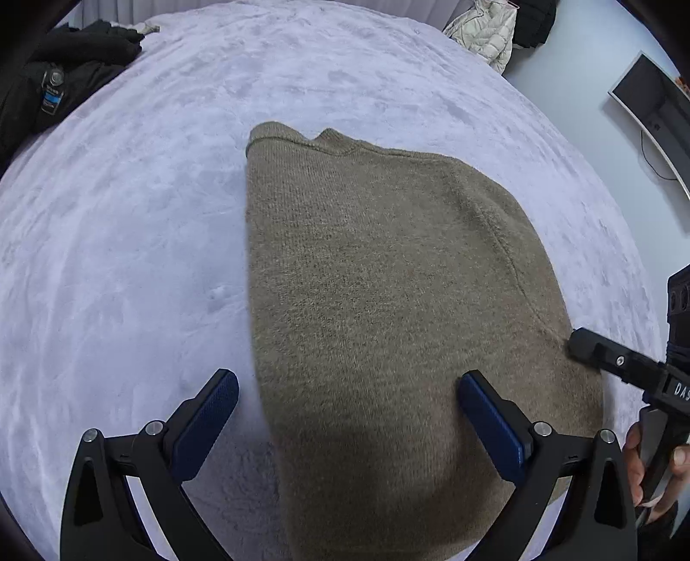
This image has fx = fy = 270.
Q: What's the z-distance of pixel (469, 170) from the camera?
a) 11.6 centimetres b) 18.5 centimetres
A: b
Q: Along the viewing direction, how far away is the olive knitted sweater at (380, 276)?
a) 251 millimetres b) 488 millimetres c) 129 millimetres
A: c
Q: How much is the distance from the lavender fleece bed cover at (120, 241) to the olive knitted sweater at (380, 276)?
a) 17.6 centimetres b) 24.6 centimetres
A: a
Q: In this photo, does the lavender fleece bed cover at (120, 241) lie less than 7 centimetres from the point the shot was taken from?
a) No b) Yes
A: a
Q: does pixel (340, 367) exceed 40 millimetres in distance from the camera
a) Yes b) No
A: a
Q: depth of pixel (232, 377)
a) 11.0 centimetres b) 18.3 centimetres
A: a
